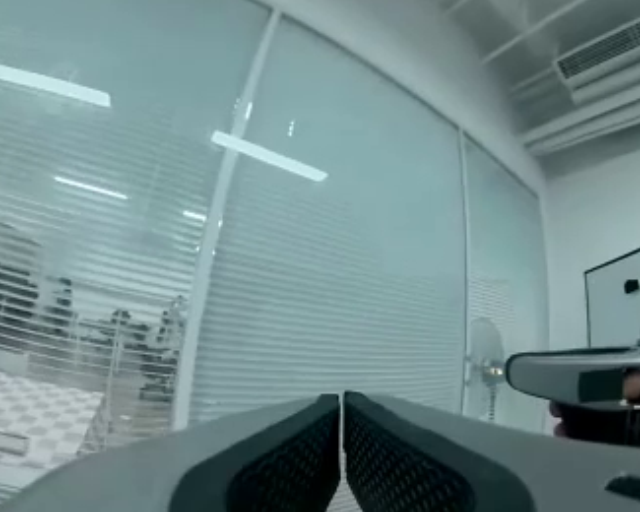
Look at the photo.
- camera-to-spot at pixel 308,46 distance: 39.2 inches.
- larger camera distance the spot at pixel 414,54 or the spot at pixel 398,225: The spot at pixel 414,54.
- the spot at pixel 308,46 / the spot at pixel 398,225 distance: 30.6 inches.
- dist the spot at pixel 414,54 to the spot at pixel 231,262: 56.0 inches.
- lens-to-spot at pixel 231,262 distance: 29.9 inches.
